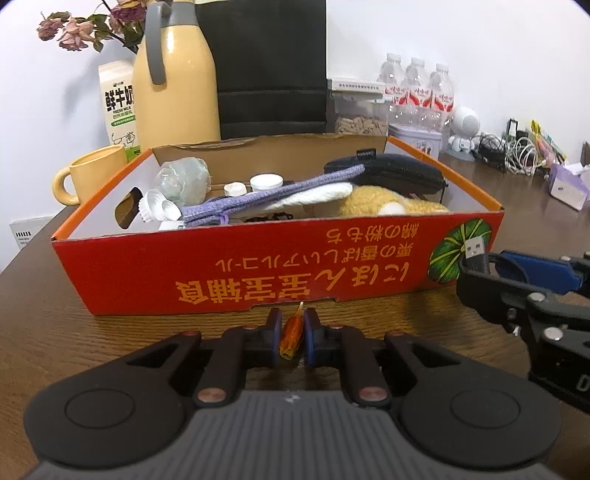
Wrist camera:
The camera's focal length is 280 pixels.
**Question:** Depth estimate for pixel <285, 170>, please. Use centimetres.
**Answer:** It's about 36 cm away.

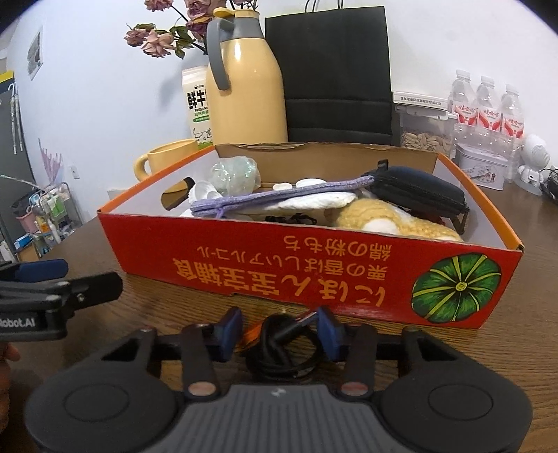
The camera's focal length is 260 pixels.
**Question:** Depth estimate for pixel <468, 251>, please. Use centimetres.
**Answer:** It's about 11 cm away.

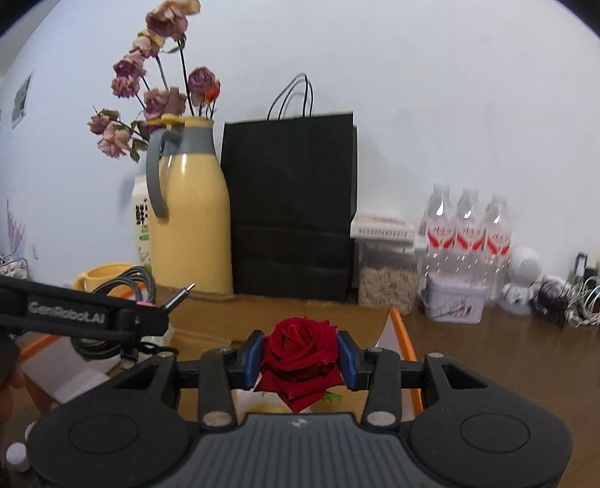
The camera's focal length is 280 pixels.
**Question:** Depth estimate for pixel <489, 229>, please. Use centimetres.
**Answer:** It's about 44 cm away.

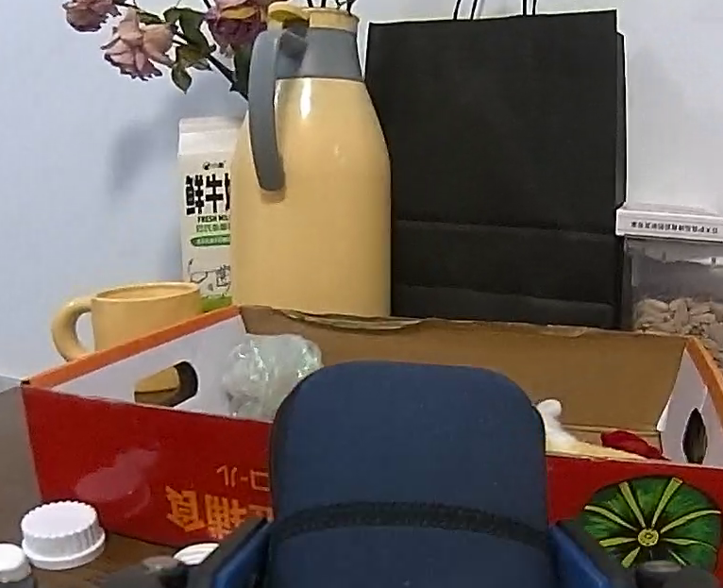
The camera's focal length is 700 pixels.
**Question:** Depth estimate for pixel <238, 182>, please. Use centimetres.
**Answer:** It's about 57 cm away.

